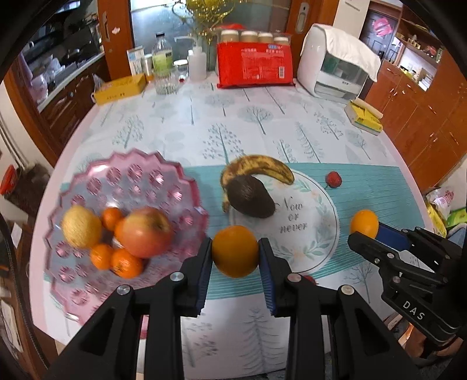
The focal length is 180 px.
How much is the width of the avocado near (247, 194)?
5.5 centimeters
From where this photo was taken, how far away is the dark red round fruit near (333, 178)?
31.5 centimeters
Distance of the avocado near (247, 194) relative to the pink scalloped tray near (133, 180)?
18.5 centimeters
